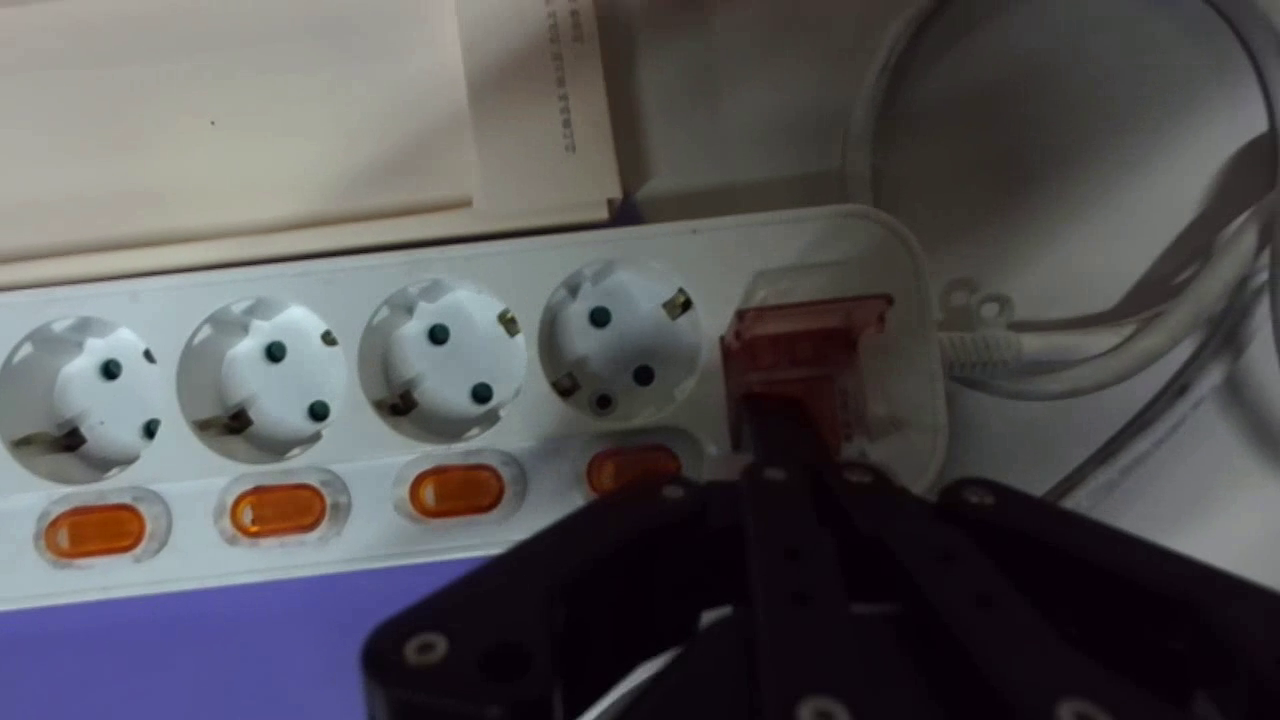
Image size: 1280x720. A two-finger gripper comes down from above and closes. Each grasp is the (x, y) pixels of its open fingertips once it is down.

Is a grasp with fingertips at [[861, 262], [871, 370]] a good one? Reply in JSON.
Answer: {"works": true}

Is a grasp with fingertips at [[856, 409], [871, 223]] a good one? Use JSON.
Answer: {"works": true}

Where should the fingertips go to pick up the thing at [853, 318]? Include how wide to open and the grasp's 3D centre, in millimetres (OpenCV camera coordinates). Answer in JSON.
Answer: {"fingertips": [[834, 418], [855, 212]], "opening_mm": 49, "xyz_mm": [47, -11, 172]}

